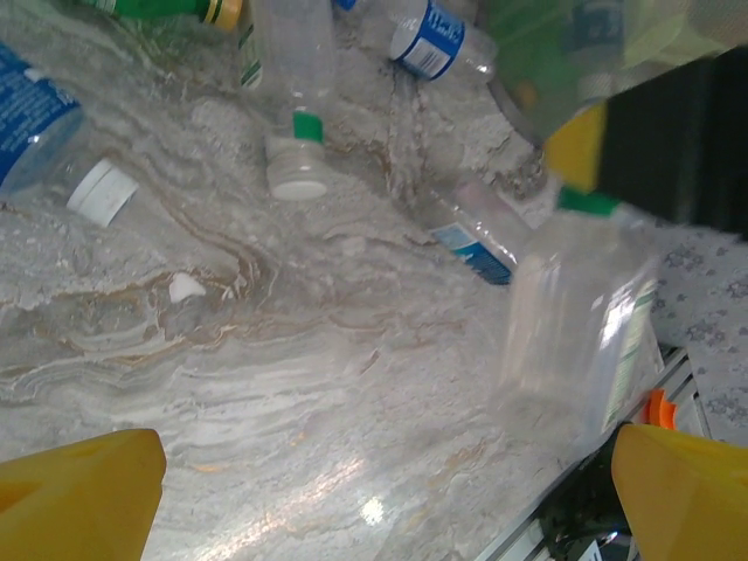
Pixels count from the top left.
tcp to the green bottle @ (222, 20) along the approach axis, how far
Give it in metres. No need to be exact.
Around 0.27 m.
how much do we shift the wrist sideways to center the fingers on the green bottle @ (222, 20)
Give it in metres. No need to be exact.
Left: 0.11 m.
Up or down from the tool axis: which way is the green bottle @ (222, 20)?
Up.
